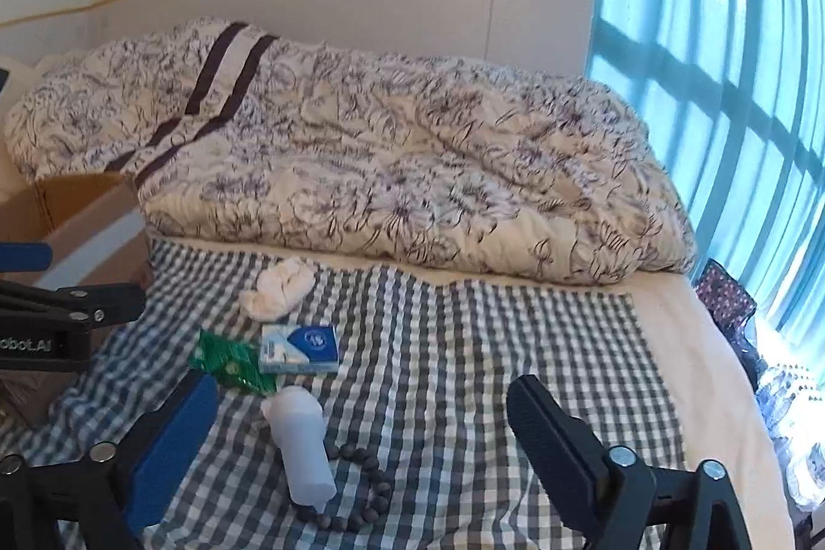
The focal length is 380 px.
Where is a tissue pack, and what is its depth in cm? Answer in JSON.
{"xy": [290, 348], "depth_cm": 32.9}
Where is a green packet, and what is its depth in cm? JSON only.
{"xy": [229, 361], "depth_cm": 31.1}
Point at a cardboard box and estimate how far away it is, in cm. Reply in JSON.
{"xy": [90, 221], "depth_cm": 30.4}
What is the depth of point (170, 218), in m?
0.53
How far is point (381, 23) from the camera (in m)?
0.97
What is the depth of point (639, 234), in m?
0.39
